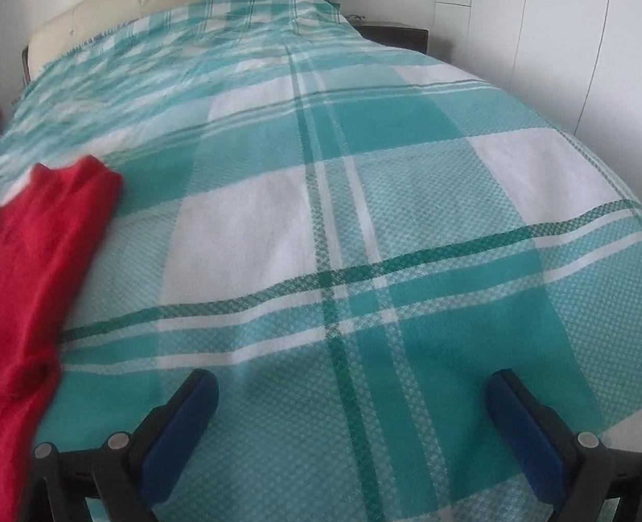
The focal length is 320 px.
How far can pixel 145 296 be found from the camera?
136mm

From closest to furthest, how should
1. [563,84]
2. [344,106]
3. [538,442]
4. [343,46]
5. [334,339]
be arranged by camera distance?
1. [538,442]
2. [334,339]
3. [344,106]
4. [343,46]
5. [563,84]

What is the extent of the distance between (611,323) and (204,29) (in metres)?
1.341

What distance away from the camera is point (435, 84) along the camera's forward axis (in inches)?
9.00

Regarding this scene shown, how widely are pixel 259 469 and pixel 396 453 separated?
0.044 metres

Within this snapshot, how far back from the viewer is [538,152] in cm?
15.0

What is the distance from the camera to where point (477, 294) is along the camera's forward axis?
11.1cm

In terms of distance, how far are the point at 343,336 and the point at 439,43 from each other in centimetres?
190.3

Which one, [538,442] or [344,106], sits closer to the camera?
[538,442]

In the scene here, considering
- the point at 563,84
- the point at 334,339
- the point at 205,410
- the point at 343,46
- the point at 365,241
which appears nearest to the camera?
the point at 205,410

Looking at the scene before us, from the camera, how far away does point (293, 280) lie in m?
0.129

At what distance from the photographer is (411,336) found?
0.108 metres

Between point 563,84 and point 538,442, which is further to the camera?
point 563,84

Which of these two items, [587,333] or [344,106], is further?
[344,106]

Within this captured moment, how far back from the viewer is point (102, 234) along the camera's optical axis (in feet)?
0.542

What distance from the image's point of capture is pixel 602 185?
12.7 centimetres

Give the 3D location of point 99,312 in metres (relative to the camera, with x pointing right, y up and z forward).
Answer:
(-0.115, -0.024, 0.133)

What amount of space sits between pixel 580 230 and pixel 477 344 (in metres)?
0.085

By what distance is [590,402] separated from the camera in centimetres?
7.6

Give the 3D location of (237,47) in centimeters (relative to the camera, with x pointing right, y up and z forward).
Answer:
(-21.0, 51.2, 62.0)

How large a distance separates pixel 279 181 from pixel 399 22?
181.9 cm

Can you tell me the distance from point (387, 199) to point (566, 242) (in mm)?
89

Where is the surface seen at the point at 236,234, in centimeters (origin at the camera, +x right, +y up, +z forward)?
(-4.1, 1.3, 14.9)
